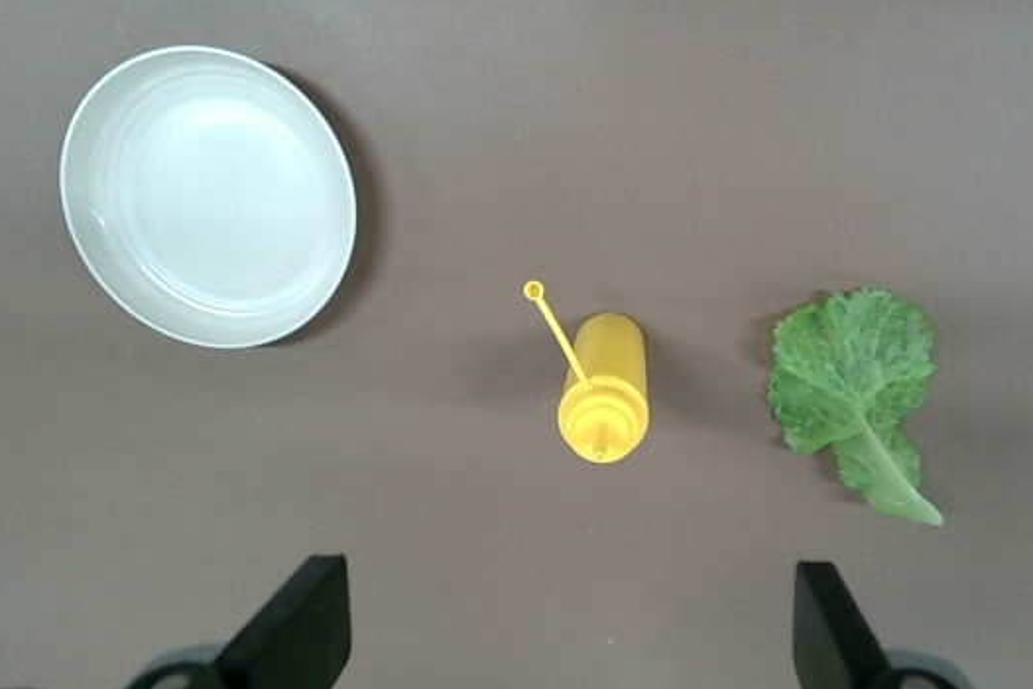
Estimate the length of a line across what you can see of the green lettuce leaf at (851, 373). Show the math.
Physical size ≈ 13.9 cm
Endpoints: (848, 294), (856, 491)
Size in the image = sqrt((856 - 848)^2 + (491 - 294)^2) = 197 px
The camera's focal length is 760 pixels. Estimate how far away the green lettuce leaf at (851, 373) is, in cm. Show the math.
Distance = focal length * physical size / size in the image = 760 * 13.9 / 197 = 53.6 cm
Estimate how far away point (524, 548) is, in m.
0.576
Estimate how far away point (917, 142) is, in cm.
49.5
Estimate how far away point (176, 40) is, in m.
0.499
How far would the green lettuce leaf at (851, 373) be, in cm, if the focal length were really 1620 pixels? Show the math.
Distance = focal length * physical size / size in the image = 1620 * 13.9 / 197 = 114.3 cm
